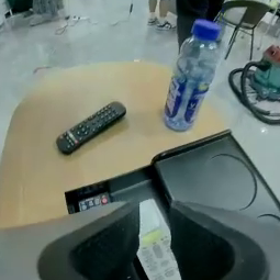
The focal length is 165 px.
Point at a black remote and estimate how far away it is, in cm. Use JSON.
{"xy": [91, 127], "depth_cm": 30.9}
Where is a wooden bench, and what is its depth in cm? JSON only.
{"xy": [37, 167], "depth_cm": 25.6}
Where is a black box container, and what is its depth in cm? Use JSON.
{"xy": [223, 171], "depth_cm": 21.6}
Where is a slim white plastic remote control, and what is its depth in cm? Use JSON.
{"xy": [154, 259], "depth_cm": 18.2}
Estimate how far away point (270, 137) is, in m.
0.984
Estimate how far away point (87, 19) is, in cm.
220.8
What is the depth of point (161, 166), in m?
0.214
